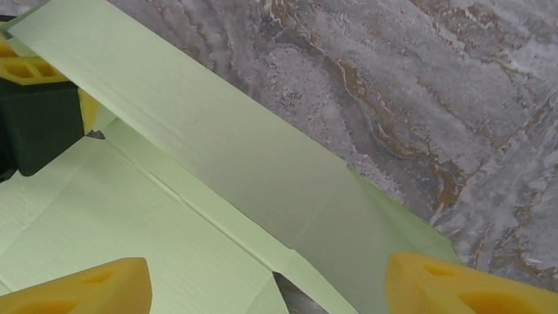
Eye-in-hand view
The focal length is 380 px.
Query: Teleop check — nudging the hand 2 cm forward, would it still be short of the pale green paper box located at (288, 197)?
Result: yes
